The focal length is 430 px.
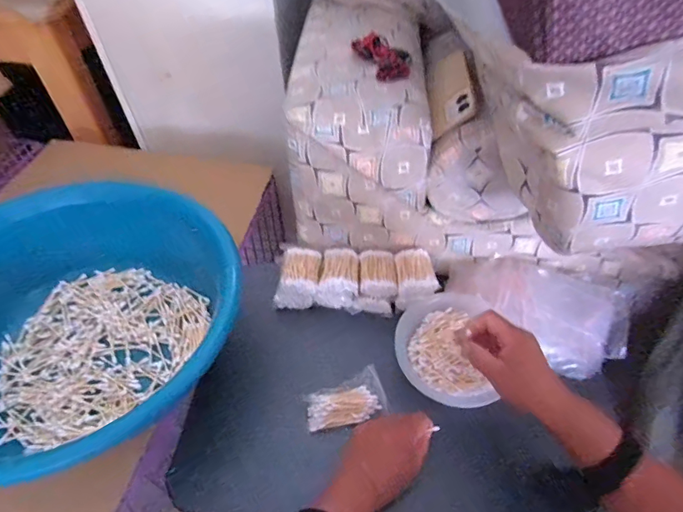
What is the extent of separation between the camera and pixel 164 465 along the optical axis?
0.54 m

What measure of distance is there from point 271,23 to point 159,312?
1.651ft

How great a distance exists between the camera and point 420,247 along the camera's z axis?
2.208ft

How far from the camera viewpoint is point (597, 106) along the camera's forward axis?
13.38 inches

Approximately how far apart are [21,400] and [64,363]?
0.199ft

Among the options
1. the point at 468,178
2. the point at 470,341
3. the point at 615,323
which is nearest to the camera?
the point at 470,341

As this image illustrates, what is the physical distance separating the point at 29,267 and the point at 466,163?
641 millimetres

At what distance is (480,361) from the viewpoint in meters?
0.46

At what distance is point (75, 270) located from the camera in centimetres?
68.4

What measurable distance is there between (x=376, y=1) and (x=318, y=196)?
1.169 ft

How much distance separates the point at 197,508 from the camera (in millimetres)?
512

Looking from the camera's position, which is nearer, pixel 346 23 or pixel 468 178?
pixel 468 178

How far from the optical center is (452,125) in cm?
56.7

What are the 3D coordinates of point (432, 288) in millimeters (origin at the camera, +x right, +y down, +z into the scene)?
(141, 50, 639)

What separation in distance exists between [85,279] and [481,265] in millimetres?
624

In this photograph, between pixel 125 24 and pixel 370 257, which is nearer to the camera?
pixel 370 257

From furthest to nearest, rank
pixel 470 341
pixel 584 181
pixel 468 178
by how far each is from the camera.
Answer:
1. pixel 468 178
2. pixel 470 341
3. pixel 584 181

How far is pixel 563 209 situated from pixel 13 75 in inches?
41.82

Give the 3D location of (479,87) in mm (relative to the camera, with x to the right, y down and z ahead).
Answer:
(182, -219, 557)

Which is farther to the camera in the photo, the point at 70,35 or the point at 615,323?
the point at 70,35

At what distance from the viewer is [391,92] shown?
542 millimetres

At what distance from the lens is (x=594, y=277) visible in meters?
0.68

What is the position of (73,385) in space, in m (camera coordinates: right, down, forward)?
(-0.346, 0.169, 0.568)
